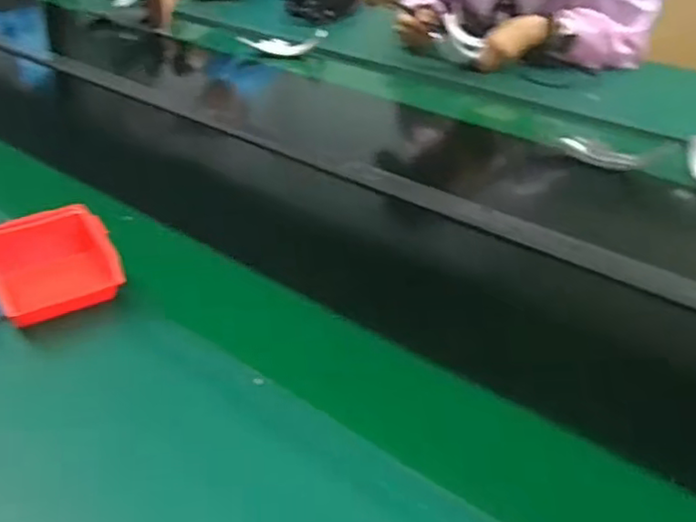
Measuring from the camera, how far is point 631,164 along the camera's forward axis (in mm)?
1105

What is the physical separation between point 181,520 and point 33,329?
251 mm

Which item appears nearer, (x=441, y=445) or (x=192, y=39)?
(x=441, y=445)

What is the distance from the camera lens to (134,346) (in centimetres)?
65.1

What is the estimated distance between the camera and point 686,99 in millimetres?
1543

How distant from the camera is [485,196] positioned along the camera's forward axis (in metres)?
1.74

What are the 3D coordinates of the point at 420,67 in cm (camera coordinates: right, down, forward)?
(13.8, -40.8, 141.0)

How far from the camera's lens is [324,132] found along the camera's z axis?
237.2 cm

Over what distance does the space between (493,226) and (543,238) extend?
6.4cm

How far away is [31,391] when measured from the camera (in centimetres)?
57.1

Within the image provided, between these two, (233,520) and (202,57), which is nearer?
(233,520)

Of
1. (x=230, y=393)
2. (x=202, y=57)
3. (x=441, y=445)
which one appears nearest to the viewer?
(x=230, y=393)

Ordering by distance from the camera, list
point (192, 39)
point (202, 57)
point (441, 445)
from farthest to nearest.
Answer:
point (202, 57)
point (192, 39)
point (441, 445)

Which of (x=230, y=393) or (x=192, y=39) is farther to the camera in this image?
(x=192, y=39)

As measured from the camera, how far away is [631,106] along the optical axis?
148.9 centimetres

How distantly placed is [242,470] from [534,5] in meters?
1.25

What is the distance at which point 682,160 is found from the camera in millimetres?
1078

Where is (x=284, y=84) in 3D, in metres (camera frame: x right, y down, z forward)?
(-0.239, -0.621, 2.256)

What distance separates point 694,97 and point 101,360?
140.1 centimetres

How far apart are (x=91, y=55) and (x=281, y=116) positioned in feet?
2.28

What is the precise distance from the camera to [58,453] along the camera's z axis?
0.54m

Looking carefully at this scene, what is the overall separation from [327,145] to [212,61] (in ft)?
2.07

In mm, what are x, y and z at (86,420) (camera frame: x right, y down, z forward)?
(-249, 151, 574)
